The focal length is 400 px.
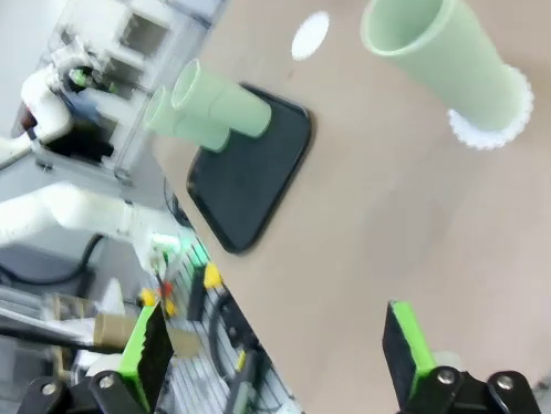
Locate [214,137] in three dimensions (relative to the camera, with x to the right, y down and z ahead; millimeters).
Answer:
(-122, -138, 786)

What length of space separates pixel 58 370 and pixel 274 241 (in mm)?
2779

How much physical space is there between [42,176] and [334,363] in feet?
14.33

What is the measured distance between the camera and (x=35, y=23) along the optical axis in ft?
10.81

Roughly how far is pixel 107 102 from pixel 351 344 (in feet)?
13.80

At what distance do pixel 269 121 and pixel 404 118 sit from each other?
28.7 cm

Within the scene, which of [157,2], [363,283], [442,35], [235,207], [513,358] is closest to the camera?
[442,35]

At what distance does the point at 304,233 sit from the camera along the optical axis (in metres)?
0.54

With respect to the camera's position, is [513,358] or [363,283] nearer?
[513,358]

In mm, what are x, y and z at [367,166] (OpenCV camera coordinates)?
(113, -49, 483)

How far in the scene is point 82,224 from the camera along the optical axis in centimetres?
95.5

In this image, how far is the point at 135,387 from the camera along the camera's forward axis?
100 mm

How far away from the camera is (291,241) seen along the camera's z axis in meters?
0.56

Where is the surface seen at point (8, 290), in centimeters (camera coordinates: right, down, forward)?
(-340.3, 107.9, 426.8)

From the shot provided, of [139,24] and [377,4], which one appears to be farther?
[139,24]

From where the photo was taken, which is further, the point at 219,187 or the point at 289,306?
the point at 219,187

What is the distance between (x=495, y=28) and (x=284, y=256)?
0.40 meters

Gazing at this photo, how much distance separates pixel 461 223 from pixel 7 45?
173.99 inches

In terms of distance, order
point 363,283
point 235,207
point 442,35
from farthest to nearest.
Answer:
point 235,207, point 363,283, point 442,35

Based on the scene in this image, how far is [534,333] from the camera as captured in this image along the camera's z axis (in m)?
0.27

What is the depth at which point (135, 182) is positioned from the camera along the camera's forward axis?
13.307 ft

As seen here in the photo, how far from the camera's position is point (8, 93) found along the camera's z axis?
3.41 metres

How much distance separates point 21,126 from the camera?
3.60m
